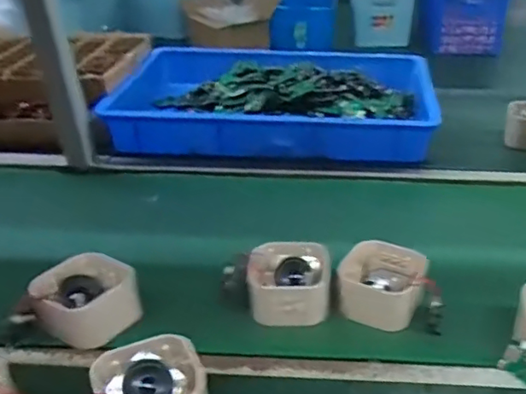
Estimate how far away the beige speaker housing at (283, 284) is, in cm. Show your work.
Opposite edges: (246, 282), (331, 282)
Actual span: about 10.1 cm
Span in the image = 331 - 246 = 85 px
Focal length: about 590 px
Distance from the camera = focal length * actual span / span in the image = 590 * 10.1 / 85 = 70.1 cm
